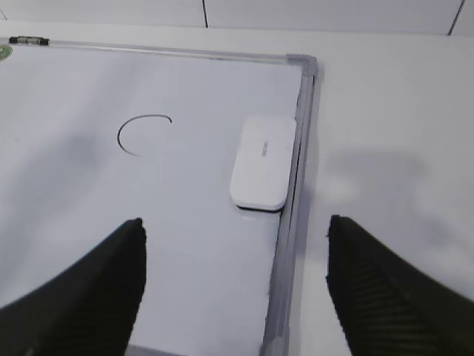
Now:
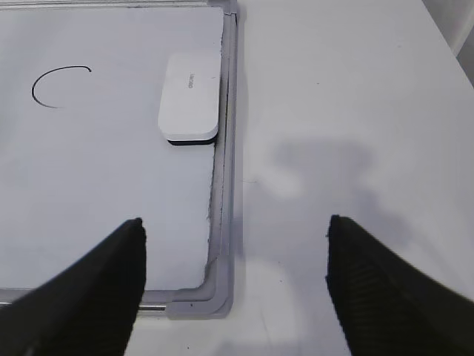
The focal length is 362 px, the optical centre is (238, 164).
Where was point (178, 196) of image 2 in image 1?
[240, 265]
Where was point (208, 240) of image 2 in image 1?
[265, 318]
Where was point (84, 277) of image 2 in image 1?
on the gripper
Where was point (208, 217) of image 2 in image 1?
[267, 293]
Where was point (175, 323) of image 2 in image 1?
out of view
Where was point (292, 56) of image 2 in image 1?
[367, 125]
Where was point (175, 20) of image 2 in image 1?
[253, 76]
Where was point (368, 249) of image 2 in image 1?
on the gripper
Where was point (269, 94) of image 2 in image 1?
[339, 165]
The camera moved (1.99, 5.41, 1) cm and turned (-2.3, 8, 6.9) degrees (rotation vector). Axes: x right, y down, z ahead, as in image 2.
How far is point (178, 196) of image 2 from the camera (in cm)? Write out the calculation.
Same point in image 1: (240, 265)
Lens distortion: small
Corrected for the turn = (240, 265) rotated by (2.3, -8, -6.9) degrees = (201, 252)
Shift in y = 252 - 196 = 56 px
Pixels from centre = 252 - 164 = 88 px
Depth = (focal length * move down - pixels from centre * move ahead) / shift = (362 * 5.41 - 88 * 1) / 56 = (1958.42 - 88) / 56 = 1870.42 / 56 = 33.4 cm
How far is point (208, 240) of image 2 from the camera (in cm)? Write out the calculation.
Same point in image 1: (265, 318)
Lens distortion: small
Corrected for the turn = (265, 318) rotated by (2.3, -8, -6.9) degrees = (232, 299)
Shift in y = 299 - 240 = 59 px
Pixels from centre = 299 - 164 = 135 px
Depth = (focal length * move down - pixels from centre * move ahead) / shift = (362 * 5.41 - 135 * 1) / 59 = (1958.42 - 135) / 59 = 1823.42 / 59 = 30.9 cm
